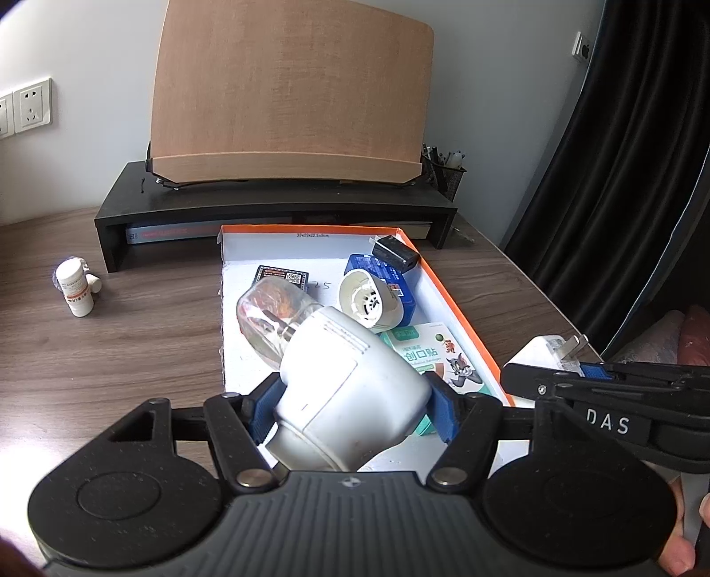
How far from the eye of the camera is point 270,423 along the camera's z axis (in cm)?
11.0

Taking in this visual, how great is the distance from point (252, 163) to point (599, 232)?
0.753 meters

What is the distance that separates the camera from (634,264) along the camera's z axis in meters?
0.559

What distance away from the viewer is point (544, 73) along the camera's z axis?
0.557m

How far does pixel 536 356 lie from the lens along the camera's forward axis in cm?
16.3

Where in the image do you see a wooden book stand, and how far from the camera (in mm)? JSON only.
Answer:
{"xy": [289, 89], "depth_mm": 355}

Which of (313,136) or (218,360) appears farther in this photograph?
(313,136)

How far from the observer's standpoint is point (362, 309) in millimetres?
282

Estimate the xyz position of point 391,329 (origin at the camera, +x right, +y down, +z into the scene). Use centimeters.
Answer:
(3.4, 2.4, 29.4)

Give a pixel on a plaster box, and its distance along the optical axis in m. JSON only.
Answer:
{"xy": [437, 360], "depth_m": 0.286}

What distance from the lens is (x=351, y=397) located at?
110mm

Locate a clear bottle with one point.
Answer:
[269, 317]

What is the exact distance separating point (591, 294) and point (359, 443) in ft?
2.837

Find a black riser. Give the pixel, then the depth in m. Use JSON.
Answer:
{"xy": [275, 204], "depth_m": 0.363}

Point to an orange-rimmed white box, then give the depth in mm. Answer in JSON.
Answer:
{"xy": [448, 302], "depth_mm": 333}

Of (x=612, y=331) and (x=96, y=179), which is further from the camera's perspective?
(x=612, y=331)

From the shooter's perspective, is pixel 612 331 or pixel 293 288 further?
pixel 612 331

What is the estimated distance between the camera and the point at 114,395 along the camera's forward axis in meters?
0.222

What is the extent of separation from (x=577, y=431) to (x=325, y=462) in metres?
0.082

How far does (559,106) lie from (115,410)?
1.060m

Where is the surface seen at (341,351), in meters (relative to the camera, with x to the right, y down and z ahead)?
(-0.004, 0.018, 0.118)

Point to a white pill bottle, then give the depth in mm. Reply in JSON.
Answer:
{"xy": [76, 289], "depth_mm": 246}

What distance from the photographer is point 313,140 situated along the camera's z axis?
40.1 centimetres
